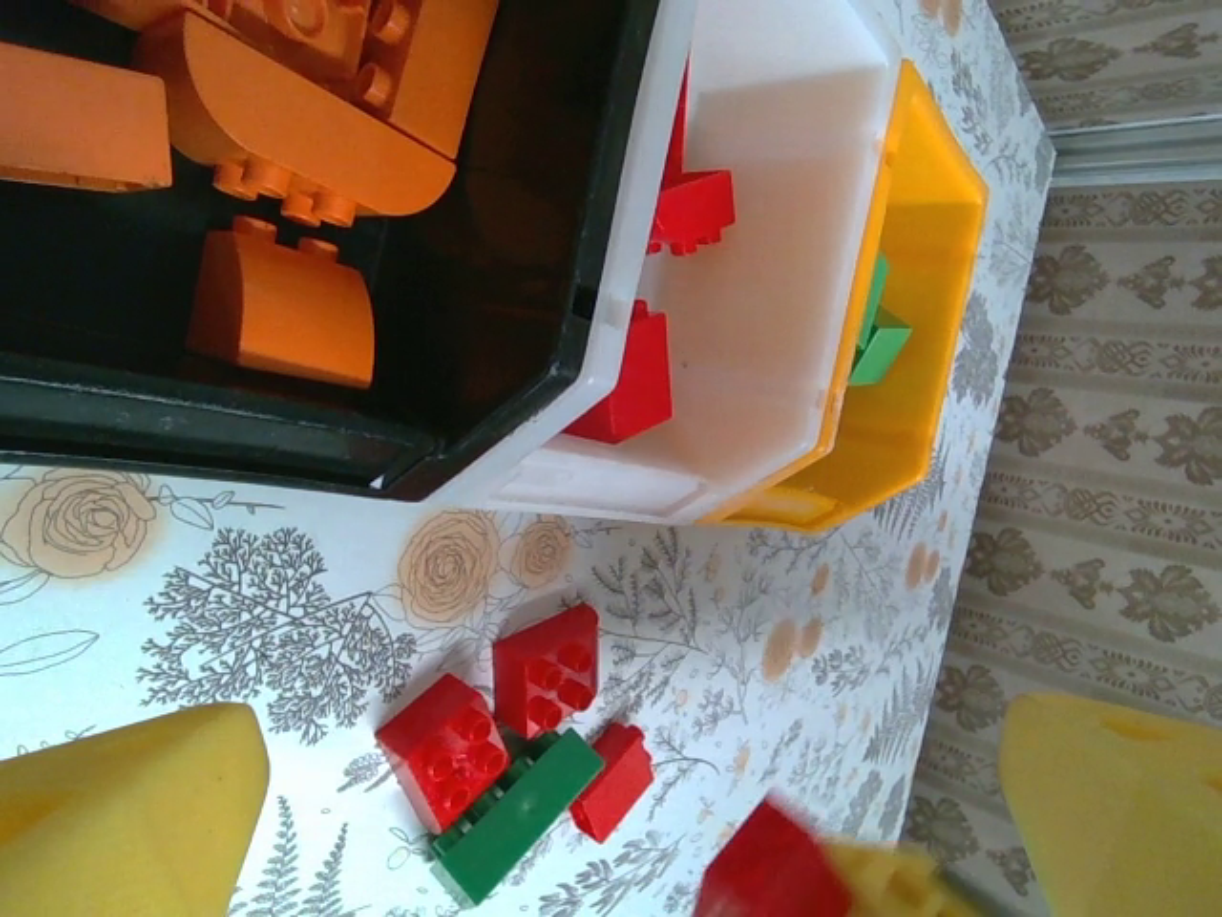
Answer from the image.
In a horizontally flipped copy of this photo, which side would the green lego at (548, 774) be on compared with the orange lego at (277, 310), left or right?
Left
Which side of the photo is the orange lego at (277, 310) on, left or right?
Left
